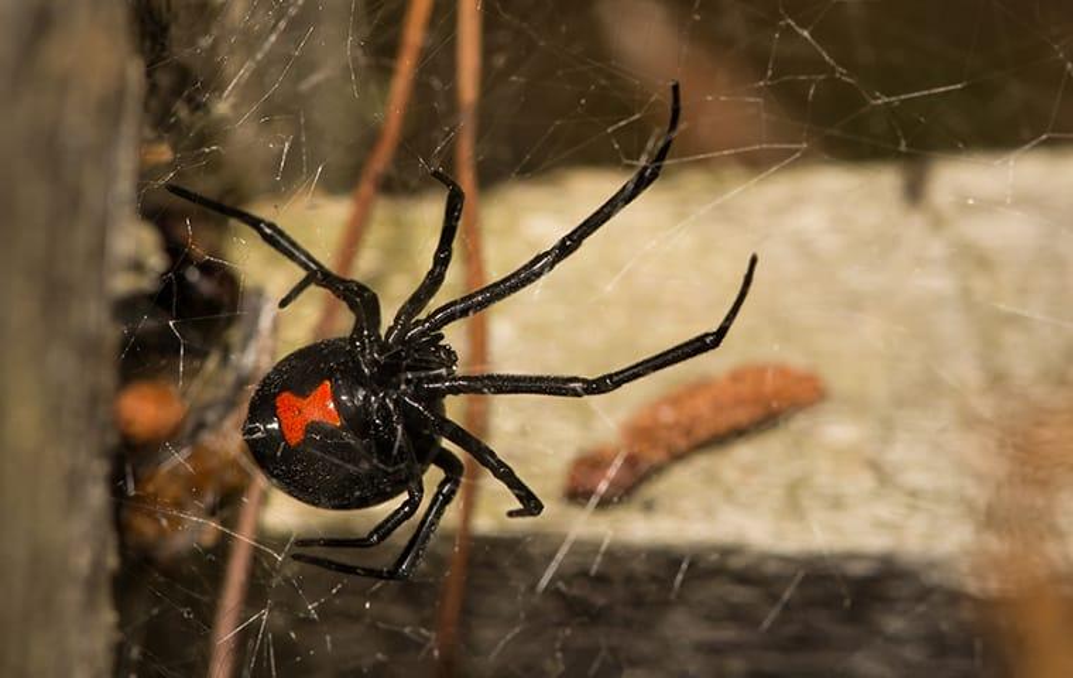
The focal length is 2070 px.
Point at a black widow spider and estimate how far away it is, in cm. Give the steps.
Position in the image: (404, 384)
Opposite edges: (268, 473), (756, 257)
Span in pixels = √((756 − 268)² + (473 − 257)²) = 534 px
Physical span ≈ 2.7 cm
Distance from the camera = focal length × physical span / span in pixels = 2070 × 2.7 / 534 = 10.5 cm
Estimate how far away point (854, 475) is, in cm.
12.0
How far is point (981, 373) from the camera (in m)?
0.124
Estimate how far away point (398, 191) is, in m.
0.118
